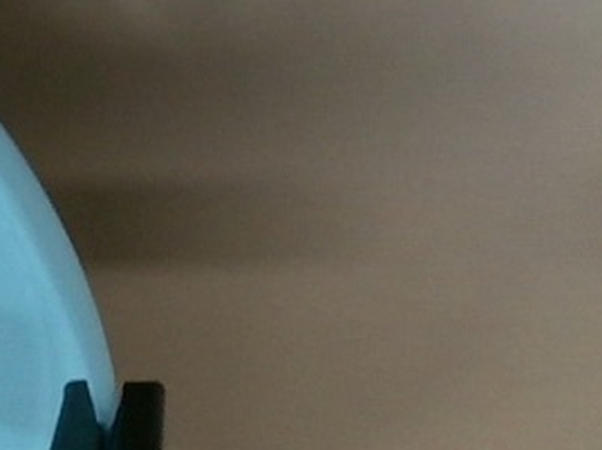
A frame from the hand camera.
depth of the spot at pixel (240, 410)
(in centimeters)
It's 30.4 centimeters away.

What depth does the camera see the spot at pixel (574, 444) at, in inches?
12.1 inches.

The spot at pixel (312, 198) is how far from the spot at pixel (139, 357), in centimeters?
My estimate is 8.2 centimeters.

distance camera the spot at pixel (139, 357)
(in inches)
The depth is 11.7 inches.

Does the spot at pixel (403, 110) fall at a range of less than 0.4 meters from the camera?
Yes.

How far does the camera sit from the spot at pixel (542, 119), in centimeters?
26.1 centimeters, roughly.

